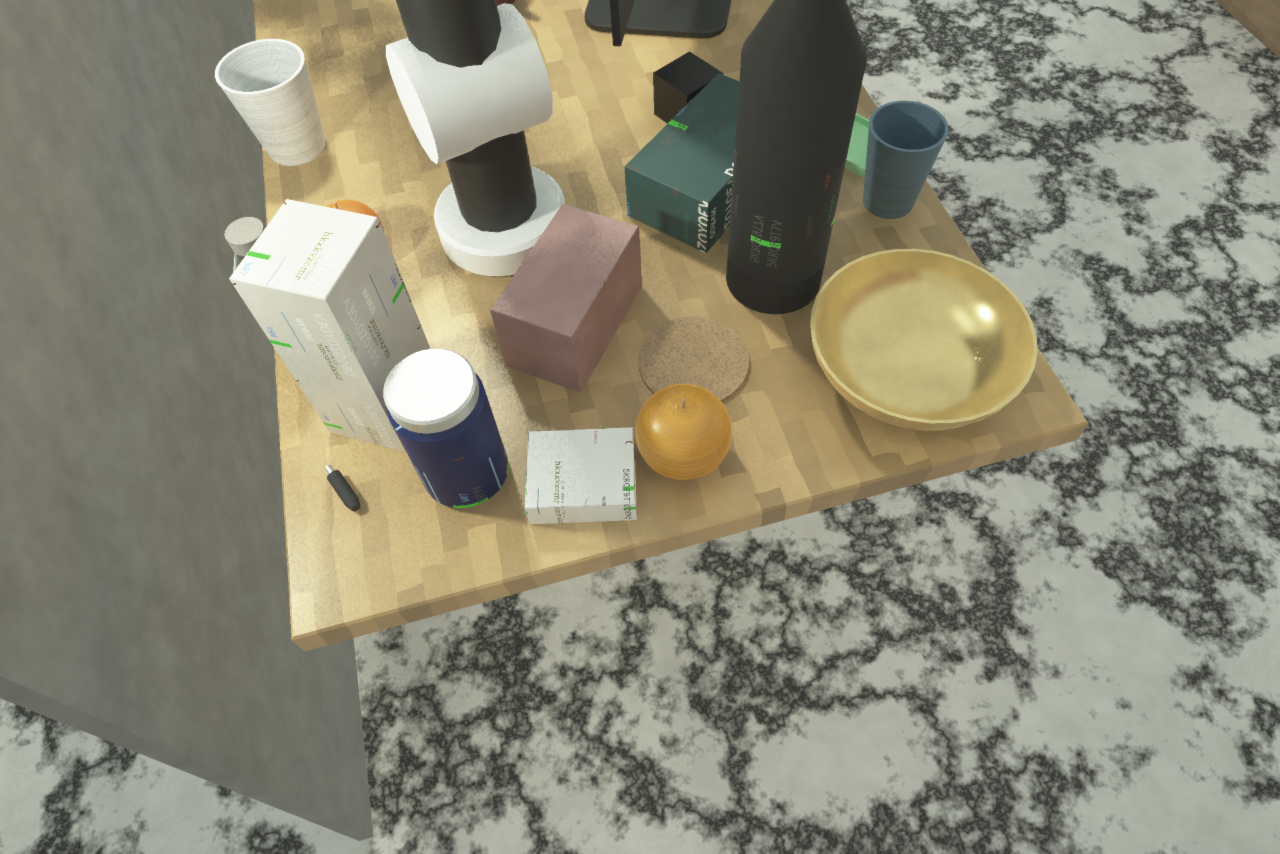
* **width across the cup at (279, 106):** 0.077 meters.
